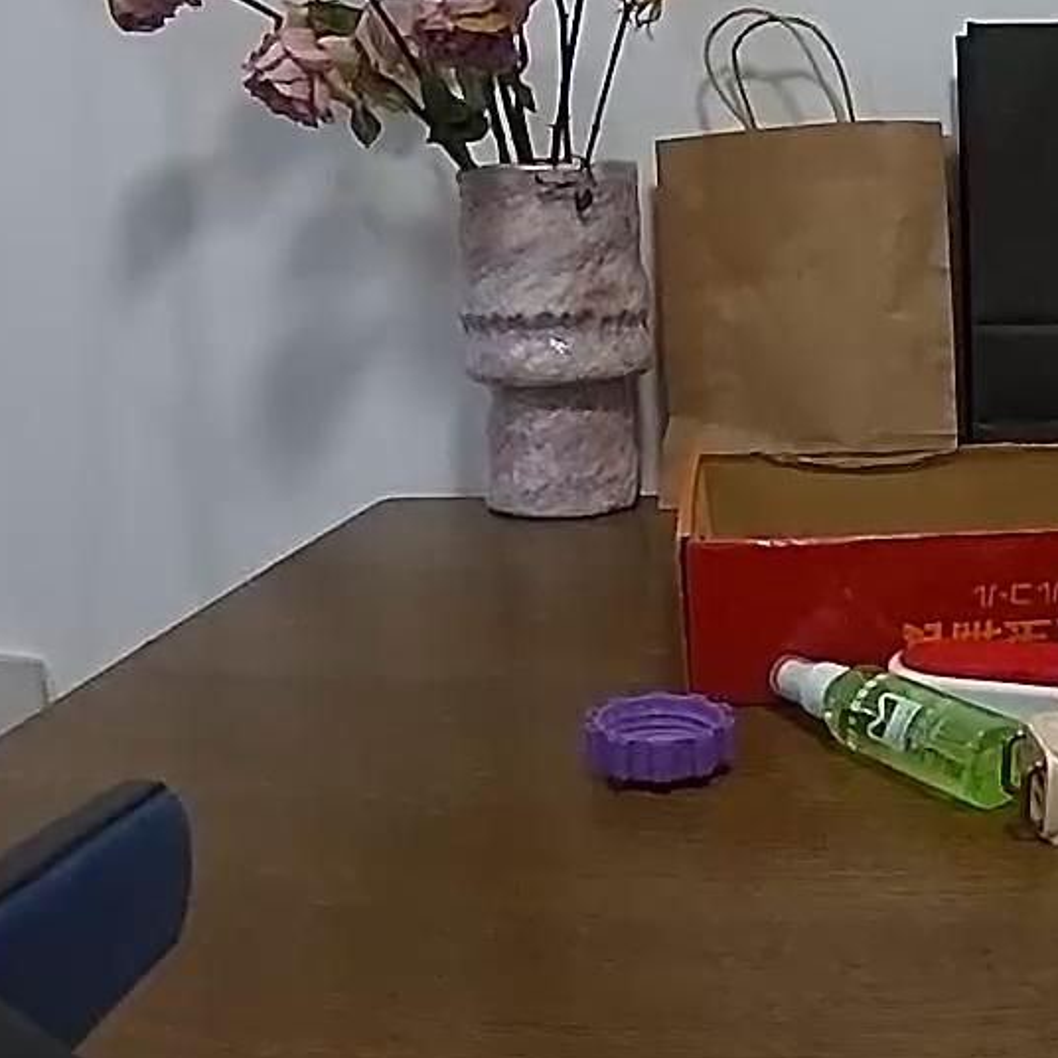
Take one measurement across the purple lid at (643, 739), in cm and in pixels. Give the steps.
Physical span ≈ 5.3 cm
Opposite edges: (583, 739), (731, 739)
Apparent span = 731 - 583 = 148 px
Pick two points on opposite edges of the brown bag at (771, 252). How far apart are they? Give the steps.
Physical span ≈ 20.8 cm
Opposite edges: (656, 256), (948, 247)
Apparent span = √((948 - 656)² + (256 - 247)²) = 292 px
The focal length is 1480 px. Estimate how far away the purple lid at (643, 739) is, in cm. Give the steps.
Distance from the camera = focal length × physical span / apparent span = 1480 × 5.3 / 148 = 53.0 cm
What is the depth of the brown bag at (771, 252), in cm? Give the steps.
Distance from the camera = focal length × physical span / apparent span = 1480 × 20.8 / 292 = 105.4 cm
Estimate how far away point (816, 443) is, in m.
0.999
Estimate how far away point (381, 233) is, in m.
1.116
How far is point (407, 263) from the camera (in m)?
1.117
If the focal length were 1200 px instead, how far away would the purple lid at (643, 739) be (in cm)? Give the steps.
Distance from the camera = focal length × physical span / apparent span = 1200 × 5.3 / 148 = 43.0 cm
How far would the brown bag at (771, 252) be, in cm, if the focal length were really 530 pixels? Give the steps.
Distance from the camera = focal length × physical span / apparent span = 530 × 20.8 / 292 = 37.8 cm
